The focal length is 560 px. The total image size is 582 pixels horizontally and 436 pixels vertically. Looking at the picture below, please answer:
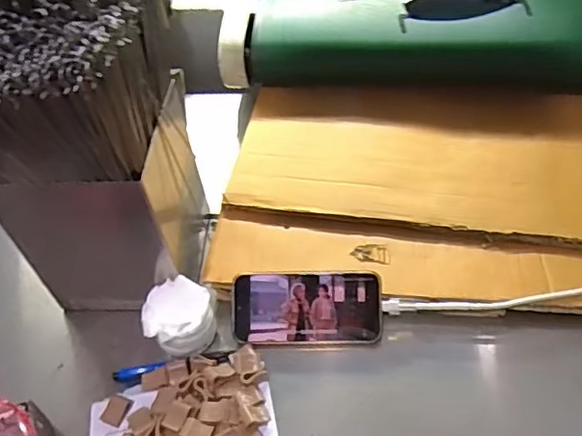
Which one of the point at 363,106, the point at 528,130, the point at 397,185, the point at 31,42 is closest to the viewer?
the point at 31,42

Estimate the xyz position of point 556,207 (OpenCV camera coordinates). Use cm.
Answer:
(31.4, -1.2, 64.8)

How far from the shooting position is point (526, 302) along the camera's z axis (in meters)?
0.57

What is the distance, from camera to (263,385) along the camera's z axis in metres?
0.56

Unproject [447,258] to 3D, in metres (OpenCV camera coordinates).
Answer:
(0.175, 0.046, 0.620)

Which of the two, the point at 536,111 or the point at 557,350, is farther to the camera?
the point at 536,111

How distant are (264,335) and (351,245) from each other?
14.3 cm

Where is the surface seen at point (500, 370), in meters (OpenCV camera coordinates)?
(0.217, 0.159, 0.571)

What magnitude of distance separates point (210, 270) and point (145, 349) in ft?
0.39

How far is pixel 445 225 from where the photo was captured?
2.119ft

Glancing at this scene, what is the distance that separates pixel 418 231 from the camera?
651 mm

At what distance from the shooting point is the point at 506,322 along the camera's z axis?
59.5 centimetres

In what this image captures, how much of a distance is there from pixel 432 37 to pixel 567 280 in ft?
1.22

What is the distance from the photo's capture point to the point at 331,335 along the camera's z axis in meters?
0.59

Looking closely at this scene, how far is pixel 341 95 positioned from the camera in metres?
0.85

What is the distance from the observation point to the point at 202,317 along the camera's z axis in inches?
22.34

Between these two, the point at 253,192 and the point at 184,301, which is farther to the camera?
the point at 253,192

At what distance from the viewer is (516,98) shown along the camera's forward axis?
0.82 metres

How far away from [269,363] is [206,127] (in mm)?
505

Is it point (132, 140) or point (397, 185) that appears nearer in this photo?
point (132, 140)

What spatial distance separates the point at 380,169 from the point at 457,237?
122 mm

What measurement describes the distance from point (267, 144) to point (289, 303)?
21.9cm

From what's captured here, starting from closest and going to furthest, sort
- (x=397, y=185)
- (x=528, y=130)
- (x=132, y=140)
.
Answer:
(x=132, y=140), (x=397, y=185), (x=528, y=130)
